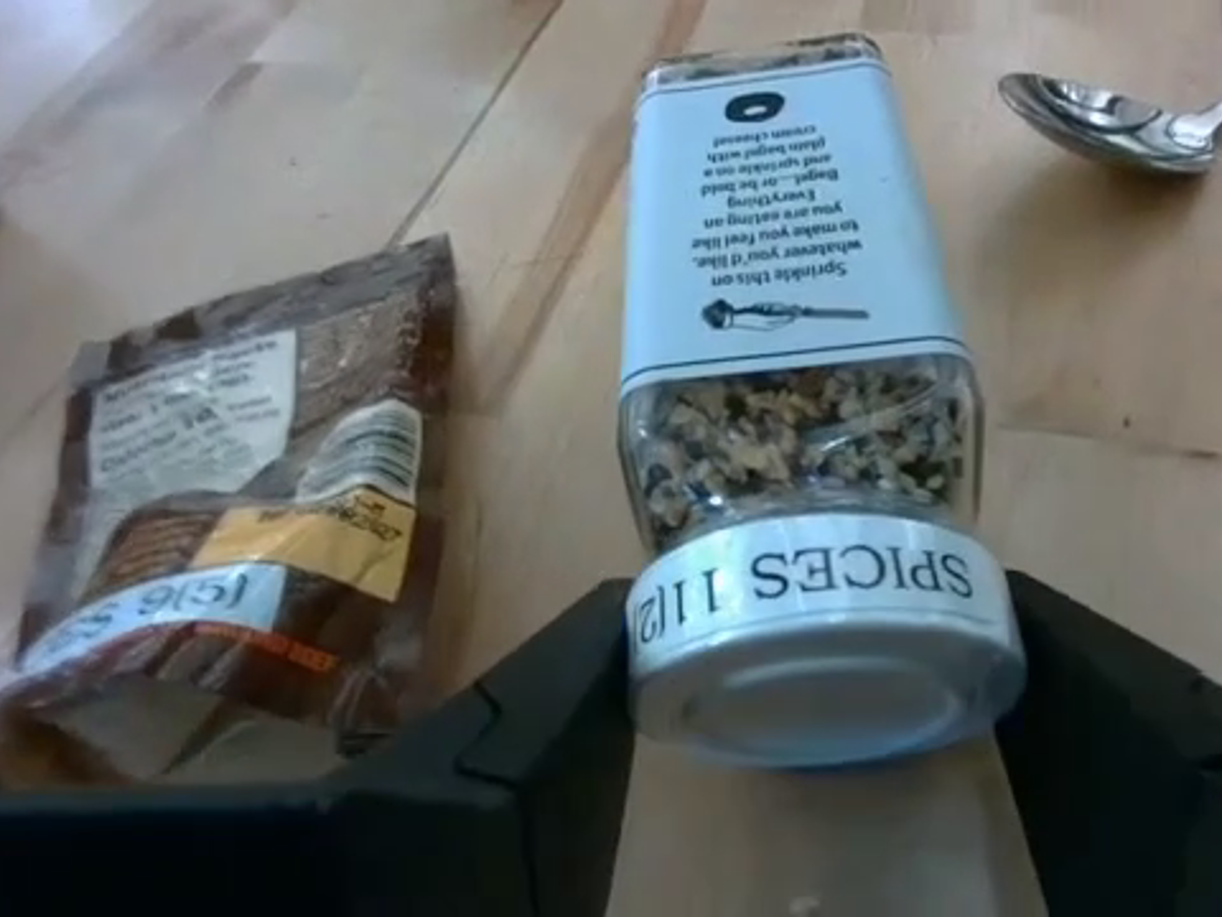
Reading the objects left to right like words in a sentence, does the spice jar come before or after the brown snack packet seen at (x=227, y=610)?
after
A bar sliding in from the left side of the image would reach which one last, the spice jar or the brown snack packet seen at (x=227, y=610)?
the spice jar
